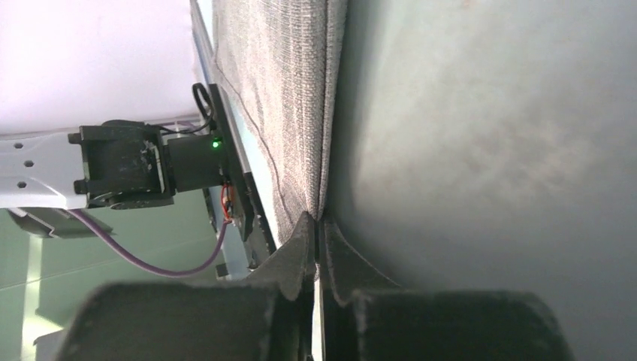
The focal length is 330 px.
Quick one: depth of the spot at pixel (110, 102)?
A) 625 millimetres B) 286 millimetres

A

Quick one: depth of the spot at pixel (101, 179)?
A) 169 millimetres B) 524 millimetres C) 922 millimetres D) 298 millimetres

D

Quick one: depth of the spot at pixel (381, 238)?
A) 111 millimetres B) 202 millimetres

A

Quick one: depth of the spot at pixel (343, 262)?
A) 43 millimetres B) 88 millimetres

B

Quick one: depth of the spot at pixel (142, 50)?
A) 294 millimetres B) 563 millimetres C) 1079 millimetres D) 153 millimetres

B

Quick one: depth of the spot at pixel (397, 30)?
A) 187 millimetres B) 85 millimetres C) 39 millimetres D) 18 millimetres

B

